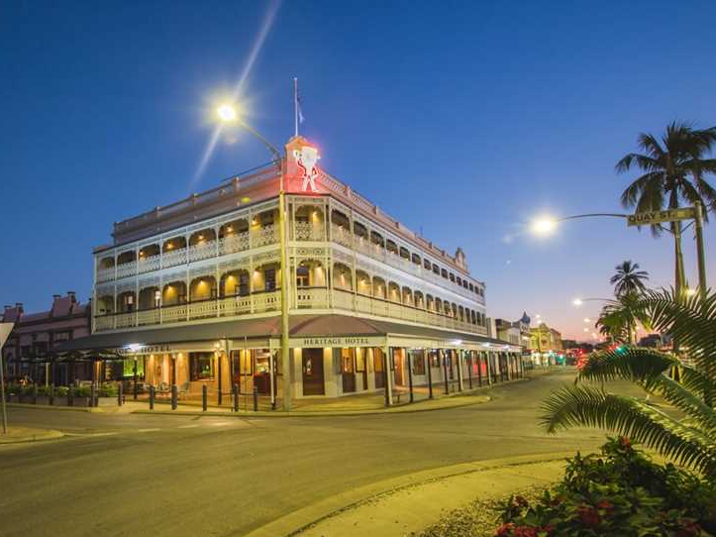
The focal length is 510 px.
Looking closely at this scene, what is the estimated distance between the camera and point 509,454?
909cm

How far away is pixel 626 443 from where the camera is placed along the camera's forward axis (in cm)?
465

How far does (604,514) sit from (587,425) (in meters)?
2.07

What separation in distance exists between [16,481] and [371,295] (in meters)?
21.8

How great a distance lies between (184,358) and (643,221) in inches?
1024

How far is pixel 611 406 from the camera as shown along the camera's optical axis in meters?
5.05

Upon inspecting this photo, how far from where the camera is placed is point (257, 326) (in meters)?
23.7

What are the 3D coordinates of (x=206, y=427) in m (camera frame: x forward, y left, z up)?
(14.61, 4.28, -4.50)

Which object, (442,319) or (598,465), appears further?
(442,319)

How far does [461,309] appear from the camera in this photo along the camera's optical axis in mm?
50067

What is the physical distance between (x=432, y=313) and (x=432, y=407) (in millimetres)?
18813

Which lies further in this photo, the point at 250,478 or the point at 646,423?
the point at 250,478

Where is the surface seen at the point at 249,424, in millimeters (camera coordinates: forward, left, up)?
(15227, 3214, -4614)

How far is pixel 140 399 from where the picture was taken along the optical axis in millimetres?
26306

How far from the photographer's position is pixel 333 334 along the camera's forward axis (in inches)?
848

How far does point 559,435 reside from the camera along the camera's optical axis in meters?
11.5

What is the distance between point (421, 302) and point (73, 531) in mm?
35047

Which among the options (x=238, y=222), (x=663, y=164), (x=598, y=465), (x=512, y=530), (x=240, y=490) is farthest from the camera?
(x=238, y=222)

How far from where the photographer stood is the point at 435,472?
748 cm

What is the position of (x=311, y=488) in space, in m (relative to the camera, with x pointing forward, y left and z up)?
(7.07, 0.64, -3.04)

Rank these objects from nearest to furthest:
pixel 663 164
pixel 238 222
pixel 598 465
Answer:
pixel 598 465 < pixel 663 164 < pixel 238 222

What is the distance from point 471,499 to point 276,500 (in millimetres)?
2450

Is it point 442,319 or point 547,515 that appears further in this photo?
point 442,319
